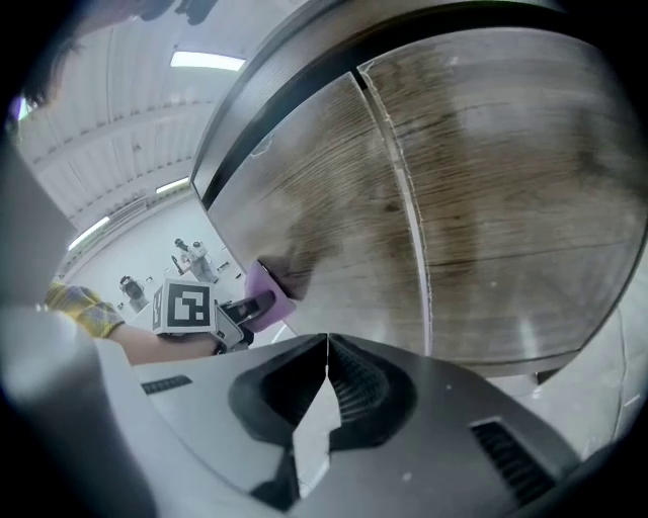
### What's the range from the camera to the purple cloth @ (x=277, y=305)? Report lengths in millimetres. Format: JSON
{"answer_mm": 287}

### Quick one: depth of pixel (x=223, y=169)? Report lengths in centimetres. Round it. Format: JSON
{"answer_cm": 20}

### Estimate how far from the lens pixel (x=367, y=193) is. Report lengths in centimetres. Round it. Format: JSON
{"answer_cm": 14}

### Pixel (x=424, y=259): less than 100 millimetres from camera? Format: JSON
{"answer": false}

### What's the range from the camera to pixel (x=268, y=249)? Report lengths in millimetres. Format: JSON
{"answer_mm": 265}

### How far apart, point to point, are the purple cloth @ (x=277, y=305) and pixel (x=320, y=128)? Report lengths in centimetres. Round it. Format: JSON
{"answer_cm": 29}

